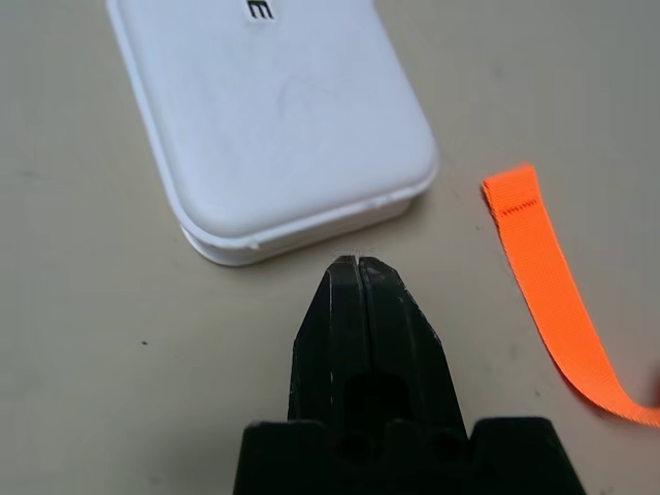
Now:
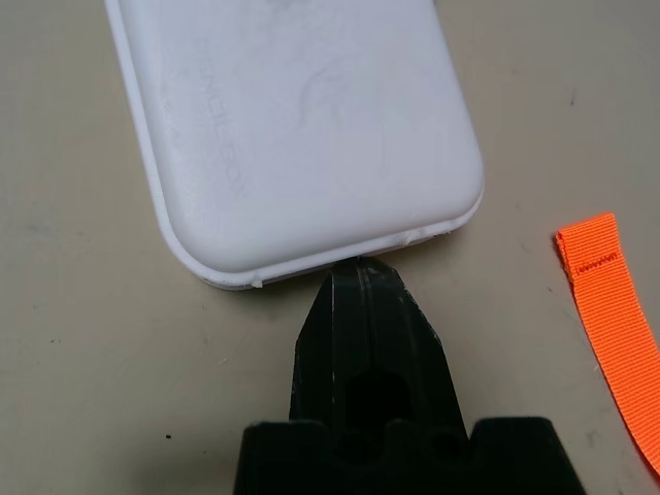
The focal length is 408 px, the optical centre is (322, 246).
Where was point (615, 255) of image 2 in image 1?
[534, 201]
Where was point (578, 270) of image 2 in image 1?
[502, 214]
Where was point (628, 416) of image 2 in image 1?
[546, 335]
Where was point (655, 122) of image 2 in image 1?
[569, 89]
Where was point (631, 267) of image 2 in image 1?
[550, 212]
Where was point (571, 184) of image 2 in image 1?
[496, 141]
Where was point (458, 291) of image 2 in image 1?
[395, 230]
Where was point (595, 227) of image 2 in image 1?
[517, 177]
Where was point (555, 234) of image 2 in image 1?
[481, 183]
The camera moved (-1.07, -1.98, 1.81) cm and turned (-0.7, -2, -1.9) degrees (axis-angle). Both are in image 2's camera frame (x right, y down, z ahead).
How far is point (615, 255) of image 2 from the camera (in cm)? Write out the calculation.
Same point in image 1: (534, 201)
Lens distortion: small
Corrected for the turn = (534, 201) rotated by (0.7, 2, 1.9) degrees = (554, 202)
Parallax in x = 554 − 615 = -61 px
Pixels from centre = 554 − 322 = 232 px
Depth = (focal length × move right − pixels from centre × move ahead) / parallax = (408 × (-1.07) − 232 × 1.81) / (-61) = (-436.56 − 419.92) / (-61) = -856.48 / (-61) = 14.0 cm
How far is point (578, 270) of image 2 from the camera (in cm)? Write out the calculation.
Same point in image 1: (502, 214)
Lens distortion: small
Corrected for the turn = (502, 214) rotated by (0.7, 2, 1.9) degrees = (521, 215)
Parallax in x = 521 − 578 = -57 px
Pixels from centre = 521 − 322 = 199 px
Depth = (focal length × move right − pixels from centre × move ahead) / parallax = (408 × (-1.07) − 199 × 1.81) / (-57) = (-436.56 − 360.19) / (-57) = -796.75 / (-57) = 14.0 cm
